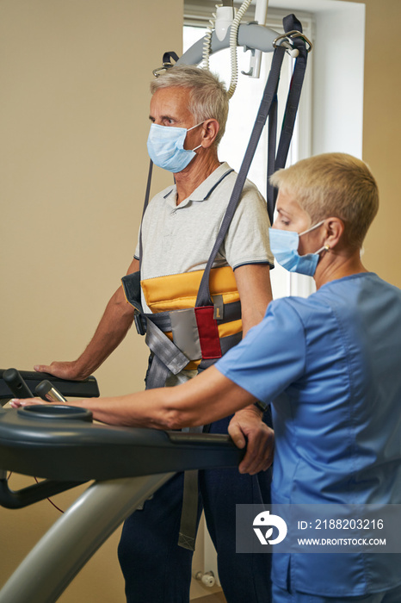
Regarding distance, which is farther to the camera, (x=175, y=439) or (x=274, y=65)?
(x=274, y=65)

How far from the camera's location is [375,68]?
301 centimetres

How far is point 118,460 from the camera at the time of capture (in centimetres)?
102

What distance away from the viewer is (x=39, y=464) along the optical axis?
980 mm

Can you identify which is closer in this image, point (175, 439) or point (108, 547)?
point (175, 439)

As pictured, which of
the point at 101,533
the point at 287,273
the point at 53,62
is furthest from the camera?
the point at 287,273

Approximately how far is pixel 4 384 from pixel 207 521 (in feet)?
2.01

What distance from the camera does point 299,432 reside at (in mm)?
1117

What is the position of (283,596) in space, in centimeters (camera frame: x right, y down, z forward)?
(15, 53, 114)

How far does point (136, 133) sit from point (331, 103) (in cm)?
114

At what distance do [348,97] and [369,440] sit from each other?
2343 millimetres

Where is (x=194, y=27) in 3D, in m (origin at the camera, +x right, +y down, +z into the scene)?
(-0.03, -1.26, 2.95)

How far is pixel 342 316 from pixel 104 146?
1.64 m

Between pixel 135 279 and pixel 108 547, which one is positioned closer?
pixel 135 279

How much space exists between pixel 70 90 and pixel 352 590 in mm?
1977

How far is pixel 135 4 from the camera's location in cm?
246

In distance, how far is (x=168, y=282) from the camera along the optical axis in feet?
5.20

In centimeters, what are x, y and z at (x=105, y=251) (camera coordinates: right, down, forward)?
(-37, -20, 248)

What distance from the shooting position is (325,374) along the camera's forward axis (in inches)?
41.6

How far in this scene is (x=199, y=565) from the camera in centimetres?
272

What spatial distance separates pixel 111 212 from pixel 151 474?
1570 millimetres

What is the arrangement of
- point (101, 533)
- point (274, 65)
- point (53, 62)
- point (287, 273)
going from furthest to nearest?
point (287, 273) > point (53, 62) > point (274, 65) > point (101, 533)

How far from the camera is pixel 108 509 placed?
1.04 metres
